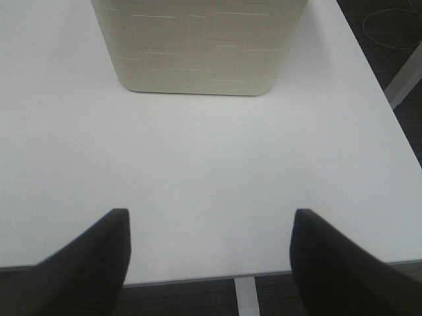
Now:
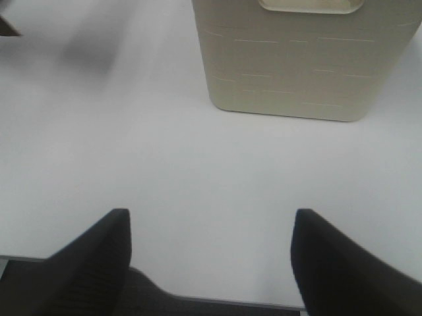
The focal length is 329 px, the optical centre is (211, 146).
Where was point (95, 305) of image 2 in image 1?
on the gripper
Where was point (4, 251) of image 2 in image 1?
out of view
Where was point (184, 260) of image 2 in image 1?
hidden
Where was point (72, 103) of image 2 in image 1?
out of view
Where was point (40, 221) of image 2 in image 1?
out of view
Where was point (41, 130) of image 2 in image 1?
out of view
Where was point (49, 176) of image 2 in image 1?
out of view
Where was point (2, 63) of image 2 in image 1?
out of view
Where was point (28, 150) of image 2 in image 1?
out of view
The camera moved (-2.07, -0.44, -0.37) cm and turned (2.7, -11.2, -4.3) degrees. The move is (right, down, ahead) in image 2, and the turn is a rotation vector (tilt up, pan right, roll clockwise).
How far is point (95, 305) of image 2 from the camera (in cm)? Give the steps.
Same point in image 1: it moves with the camera, so can't triangulate
Depth by eye: about 8.8 cm
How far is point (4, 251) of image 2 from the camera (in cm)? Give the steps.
Same point in image 1: out of view, so can't triangulate
Depth by eye: about 28.2 cm
